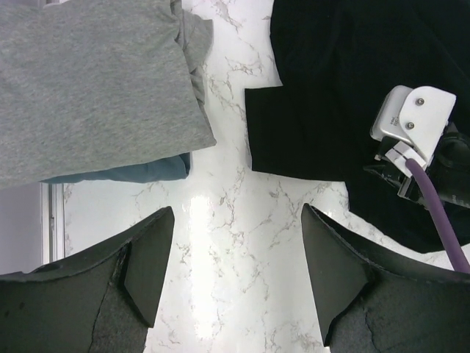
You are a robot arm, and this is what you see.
Relative to the gripper, the folded grey t-shirt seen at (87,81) is on the left.
The distance between the lens and the folded grey t-shirt is 28.5 centimetres.
